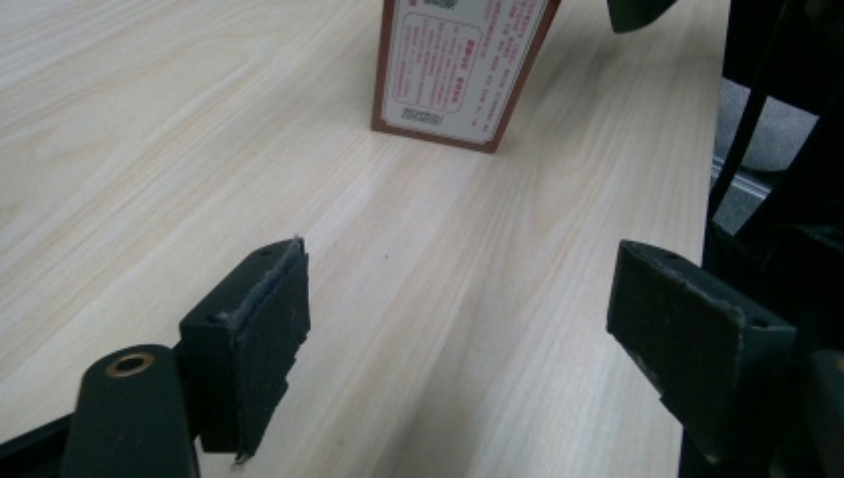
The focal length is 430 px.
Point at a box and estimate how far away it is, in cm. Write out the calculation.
Position in the image: (458, 50)
Edge pixels: (380, 62), (526, 77)
Apparent size = √((526 - 380)² + (77 - 62)²) = 147 px
Physical size ≈ 5.7 cm
Distance from the camera = focal length · physical size / apparent size = 430 · 5.7 / 147 = 16.7 cm
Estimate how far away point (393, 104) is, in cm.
18.4
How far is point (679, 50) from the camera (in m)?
0.28
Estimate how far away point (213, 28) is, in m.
0.22
